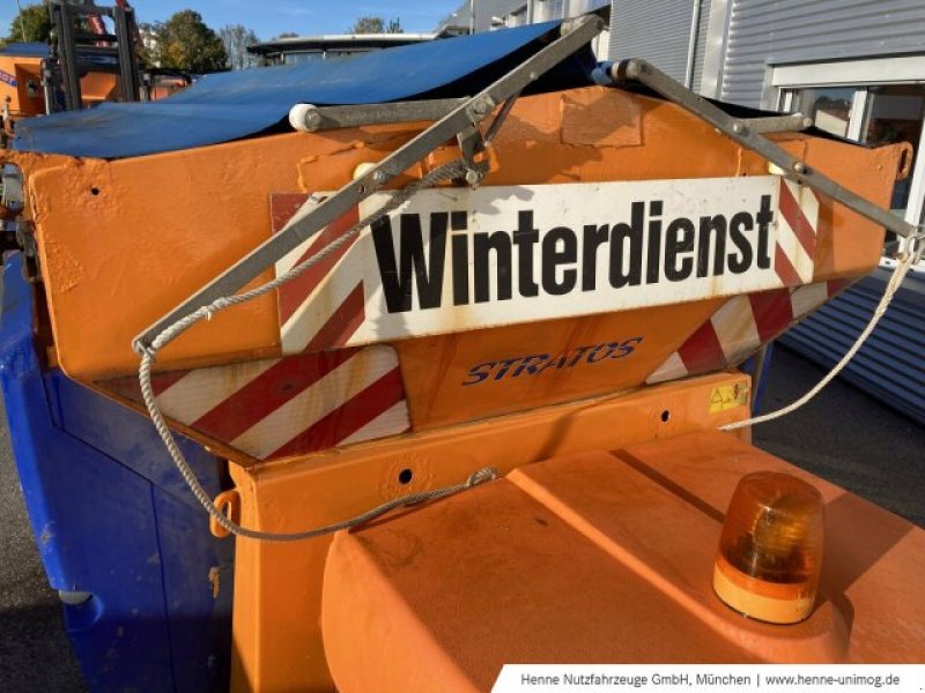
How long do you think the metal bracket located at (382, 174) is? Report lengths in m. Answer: 0.99 metres
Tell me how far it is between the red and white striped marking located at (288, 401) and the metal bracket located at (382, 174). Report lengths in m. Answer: 0.50 metres
